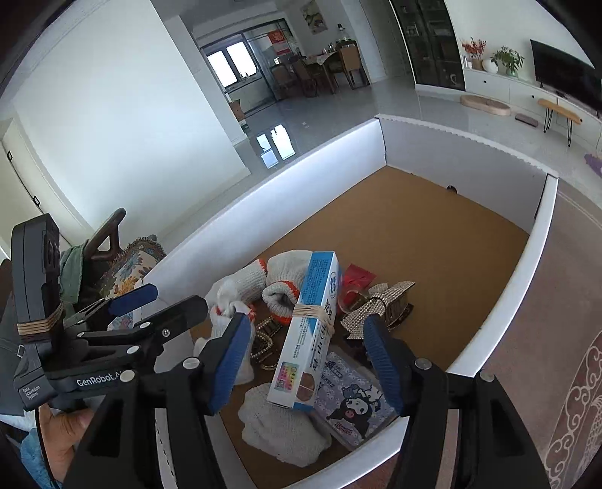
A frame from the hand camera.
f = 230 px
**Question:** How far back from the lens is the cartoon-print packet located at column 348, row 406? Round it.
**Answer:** ~7 inches

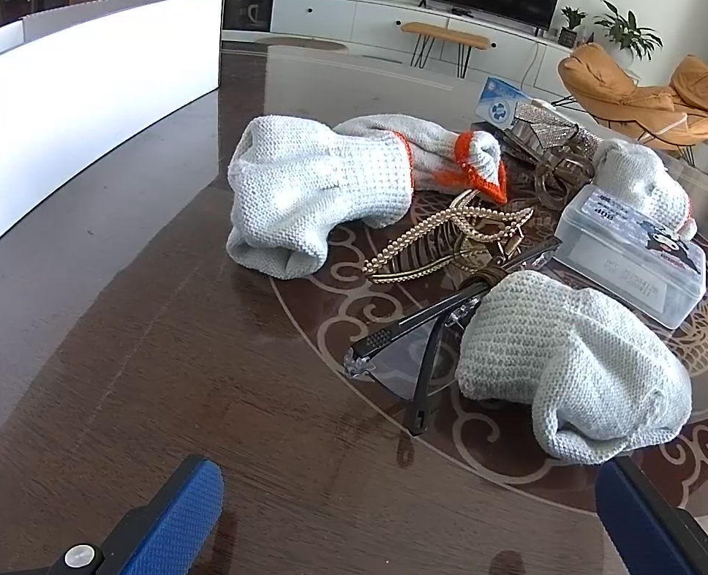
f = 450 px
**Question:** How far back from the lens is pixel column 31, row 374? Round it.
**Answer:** ~6 inches

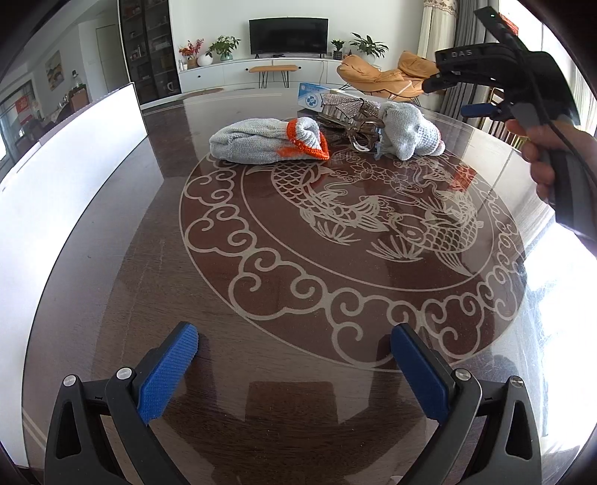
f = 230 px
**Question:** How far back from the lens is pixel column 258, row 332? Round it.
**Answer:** ~5 inches

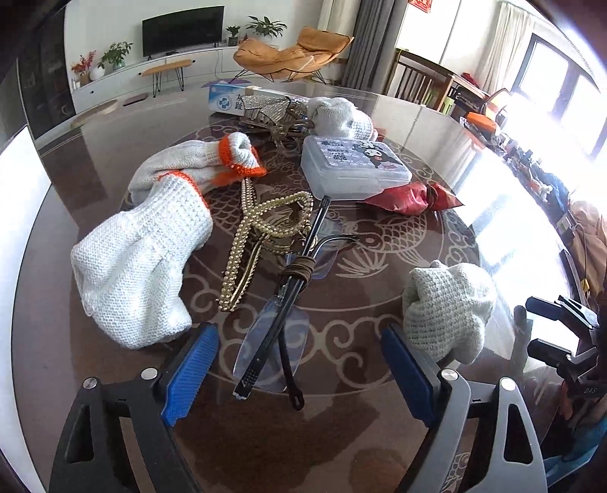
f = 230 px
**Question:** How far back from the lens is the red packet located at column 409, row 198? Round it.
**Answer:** ~7 inches

